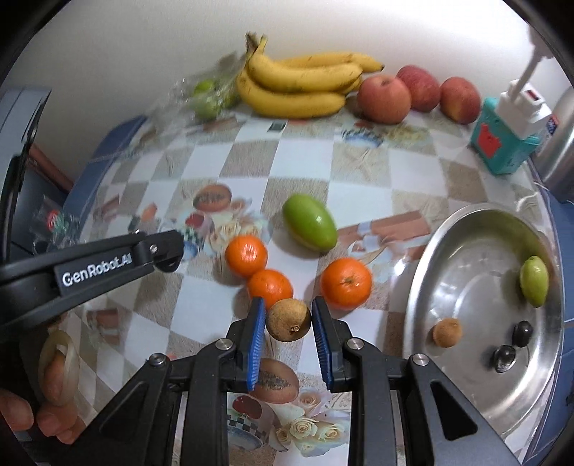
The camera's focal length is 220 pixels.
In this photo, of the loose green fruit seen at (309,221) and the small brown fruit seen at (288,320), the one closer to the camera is the small brown fruit.
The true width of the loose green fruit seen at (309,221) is 37 millimeters.
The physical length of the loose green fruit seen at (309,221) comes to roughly 56 millimeters.
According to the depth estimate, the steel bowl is 145 millimeters from the camera.
